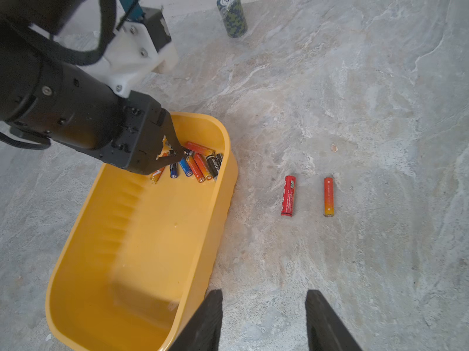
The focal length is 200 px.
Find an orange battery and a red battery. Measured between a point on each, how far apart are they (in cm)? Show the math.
Orange battery: pixel (329, 199), depth ≈ 23.1 cm
Red battery: pixel (290, 179), depth ≈ 24.6 cm
Offset in the image plane ≈ 4.9 cm
Depth offset = 24.6 − 23.1 = 1.5 cm
Distance = √(offset in the image plane² + depth offset²) = √(4.9² + 1.5²) = 5.1 cm
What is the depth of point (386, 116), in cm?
25.6
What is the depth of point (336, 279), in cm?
21.3
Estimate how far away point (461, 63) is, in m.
0.255
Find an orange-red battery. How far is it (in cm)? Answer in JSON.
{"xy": [196, 172], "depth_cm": 28.3}
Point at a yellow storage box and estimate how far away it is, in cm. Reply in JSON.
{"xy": [130, 277], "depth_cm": 26.6}
